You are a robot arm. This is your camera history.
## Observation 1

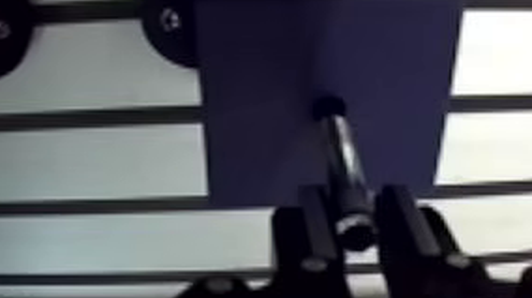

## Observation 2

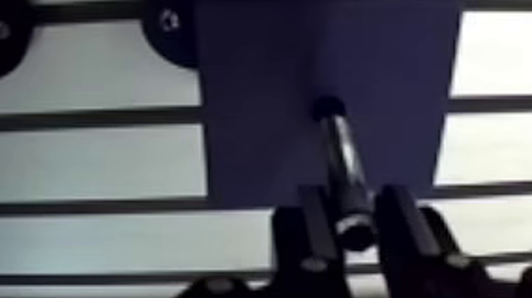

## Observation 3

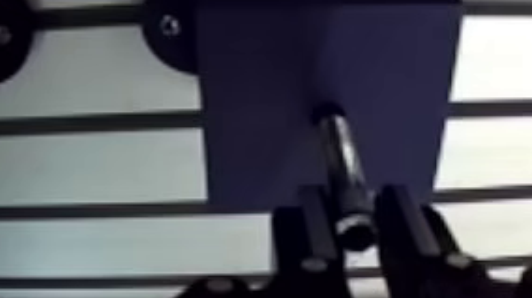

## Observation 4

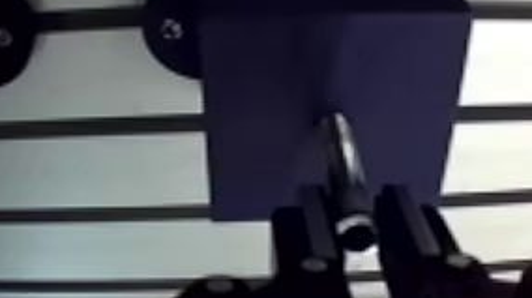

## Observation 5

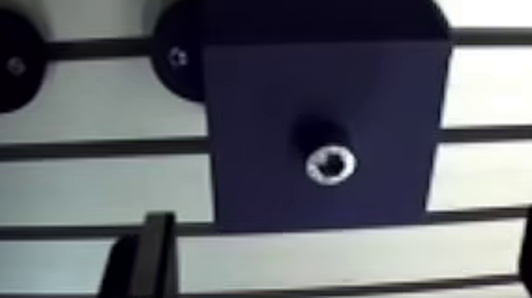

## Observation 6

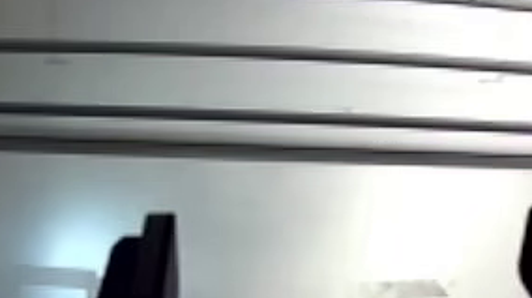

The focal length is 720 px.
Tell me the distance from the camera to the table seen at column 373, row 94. Around 54.1 centimetres.
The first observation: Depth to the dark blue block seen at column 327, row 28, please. Around 19.5 centimetres.
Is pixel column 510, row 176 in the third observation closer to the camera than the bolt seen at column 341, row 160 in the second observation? No.
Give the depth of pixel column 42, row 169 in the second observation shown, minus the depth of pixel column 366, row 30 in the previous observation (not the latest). 9.7 centimetres.
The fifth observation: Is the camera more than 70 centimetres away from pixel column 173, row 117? No.
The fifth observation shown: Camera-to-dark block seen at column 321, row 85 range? Around 21.5 centimetres.
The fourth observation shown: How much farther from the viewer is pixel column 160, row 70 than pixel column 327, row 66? Around 8.0 centimetres.
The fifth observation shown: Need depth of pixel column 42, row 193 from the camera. Around 32.5 centimetres.
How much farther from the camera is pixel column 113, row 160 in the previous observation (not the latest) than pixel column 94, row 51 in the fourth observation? 4.7 centimetres.
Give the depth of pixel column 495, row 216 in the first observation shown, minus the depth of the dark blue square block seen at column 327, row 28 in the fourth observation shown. 15.5 centimetres.
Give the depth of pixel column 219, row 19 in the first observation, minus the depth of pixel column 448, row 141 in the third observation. -12.1 centimetres.
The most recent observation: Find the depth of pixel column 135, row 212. Around 55.7 centimetres.
